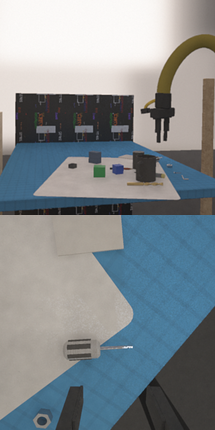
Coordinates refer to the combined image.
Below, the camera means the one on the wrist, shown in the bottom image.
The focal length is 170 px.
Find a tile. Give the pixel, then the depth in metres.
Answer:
(87, 233), 0.182 metres

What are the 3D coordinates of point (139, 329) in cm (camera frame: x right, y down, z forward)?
(3.9, 0.8, 20.7)

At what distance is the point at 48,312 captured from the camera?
0.197m

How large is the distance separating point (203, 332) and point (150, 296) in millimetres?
943

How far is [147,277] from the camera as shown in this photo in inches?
7.75

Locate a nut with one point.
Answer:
(41, 421)

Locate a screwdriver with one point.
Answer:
[86,349]

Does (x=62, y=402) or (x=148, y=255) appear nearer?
(x=148, y=255)

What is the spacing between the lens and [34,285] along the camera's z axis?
191 mm

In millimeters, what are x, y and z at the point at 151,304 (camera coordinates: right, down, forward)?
(51, -21, 202)

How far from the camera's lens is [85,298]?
0.646ft

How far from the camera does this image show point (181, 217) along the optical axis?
18.8 centimetres

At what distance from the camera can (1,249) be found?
18.3cm

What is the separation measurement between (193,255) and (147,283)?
2.36 inches

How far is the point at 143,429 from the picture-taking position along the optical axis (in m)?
1.083

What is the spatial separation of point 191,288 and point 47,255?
16.8 cm

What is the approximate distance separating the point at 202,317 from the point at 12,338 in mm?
228

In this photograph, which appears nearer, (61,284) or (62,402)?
(61,284)

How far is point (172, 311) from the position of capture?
205 mm
